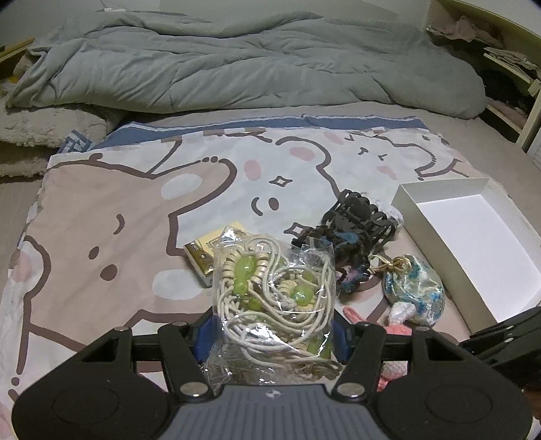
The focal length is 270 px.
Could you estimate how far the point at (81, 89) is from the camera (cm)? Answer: 41.1 cm
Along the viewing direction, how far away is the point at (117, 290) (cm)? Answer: 26.1 cm
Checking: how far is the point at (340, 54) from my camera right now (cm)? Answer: 71.5 cm
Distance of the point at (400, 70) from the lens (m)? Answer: 0.792 m
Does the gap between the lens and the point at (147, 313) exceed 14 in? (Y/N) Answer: N
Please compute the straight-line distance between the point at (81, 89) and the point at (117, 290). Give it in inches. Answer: 18.0 in
